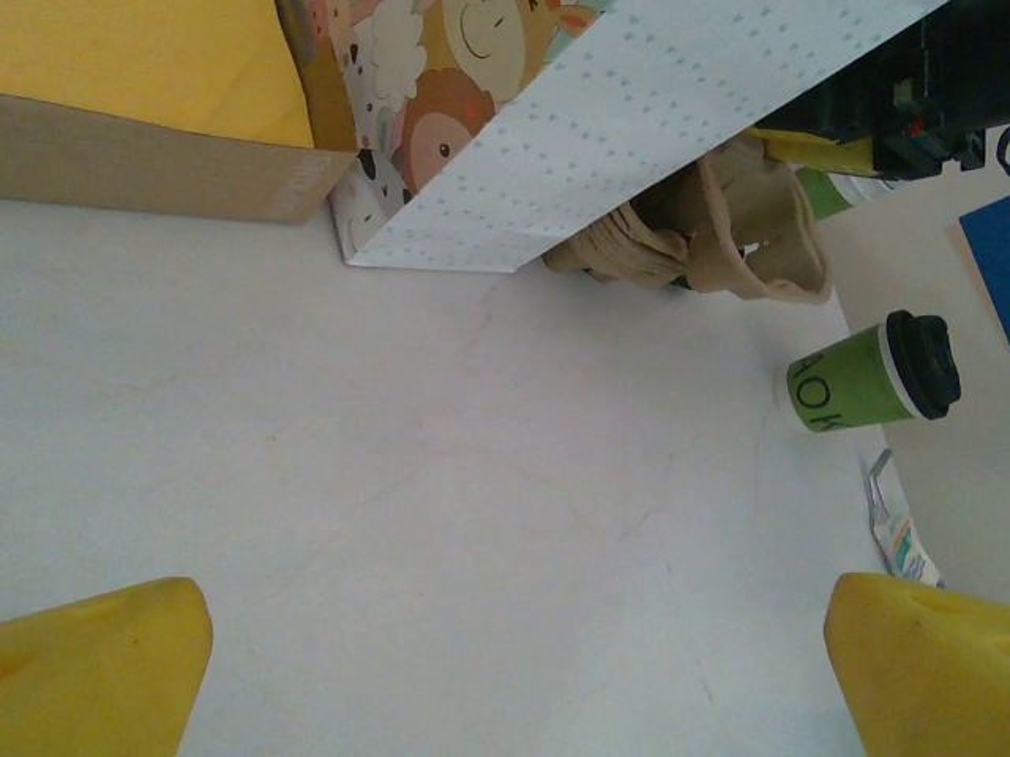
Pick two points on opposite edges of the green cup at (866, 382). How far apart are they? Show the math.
True size ≈ 7.3 cm
Opposite edges: (861, 333), (871, 423)
Size in the image = sqrt((871 - 861)^2 + (423 - 333)^2) = 91 px
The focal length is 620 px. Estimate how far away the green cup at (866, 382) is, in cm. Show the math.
Depth = focal length * true size / size in the image = 620 * 7.3 / 91 = 49.7 cm
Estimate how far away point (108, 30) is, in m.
0.24
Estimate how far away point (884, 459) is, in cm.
62.0
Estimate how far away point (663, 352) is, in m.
0.45
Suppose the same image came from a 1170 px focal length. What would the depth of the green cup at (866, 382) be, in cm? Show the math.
Depth = focal length * true size / size in the image = 1170 * 7.3 / 91 = 93.9 cm
